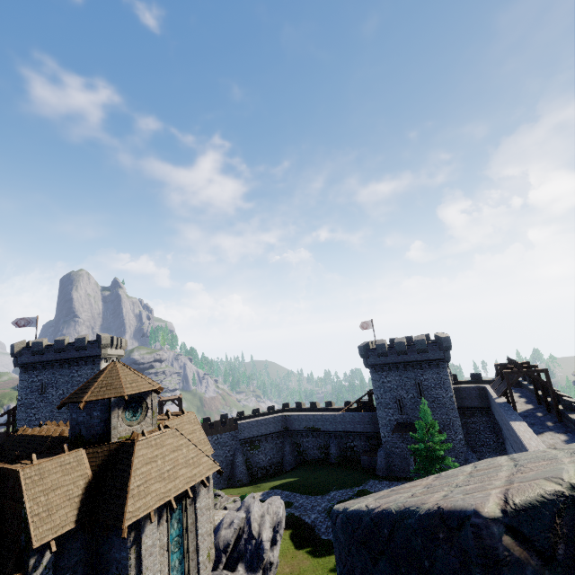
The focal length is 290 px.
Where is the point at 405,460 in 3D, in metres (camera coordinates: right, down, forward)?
(15.41, 22.56, 37.50)

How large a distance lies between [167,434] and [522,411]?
1257 inches

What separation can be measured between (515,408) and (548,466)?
31582mm

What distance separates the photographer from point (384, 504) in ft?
4.29

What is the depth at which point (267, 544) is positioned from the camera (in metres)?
19.9

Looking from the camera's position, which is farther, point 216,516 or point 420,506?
point 216,516

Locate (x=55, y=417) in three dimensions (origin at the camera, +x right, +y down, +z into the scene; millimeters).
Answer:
(-31353, 17526, 38812)

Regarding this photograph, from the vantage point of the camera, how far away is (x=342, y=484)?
36312 millimetres

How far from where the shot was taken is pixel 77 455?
17328 mm

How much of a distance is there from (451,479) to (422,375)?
41419mm

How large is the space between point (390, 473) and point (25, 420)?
48.6m

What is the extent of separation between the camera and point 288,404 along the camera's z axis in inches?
2148

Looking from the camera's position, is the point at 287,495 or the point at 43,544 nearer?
the point at 43,544

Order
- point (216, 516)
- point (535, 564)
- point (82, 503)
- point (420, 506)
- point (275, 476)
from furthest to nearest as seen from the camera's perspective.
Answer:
point (275, 476)
point (216, 516)
point (82, 503)
point (420, 506)
point (535, 564)

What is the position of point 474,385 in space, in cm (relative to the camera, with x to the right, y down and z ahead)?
(2413, 1267, 3703)

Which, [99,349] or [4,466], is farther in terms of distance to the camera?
[99,349]

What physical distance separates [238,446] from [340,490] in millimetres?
19146

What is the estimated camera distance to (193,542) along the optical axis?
18016 mm

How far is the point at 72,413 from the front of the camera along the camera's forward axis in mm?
19188

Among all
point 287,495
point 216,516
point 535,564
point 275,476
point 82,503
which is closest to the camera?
point 535,564

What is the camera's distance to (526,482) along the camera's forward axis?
95cm

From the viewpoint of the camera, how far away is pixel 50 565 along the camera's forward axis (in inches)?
557

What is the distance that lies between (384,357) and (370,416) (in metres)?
10.3
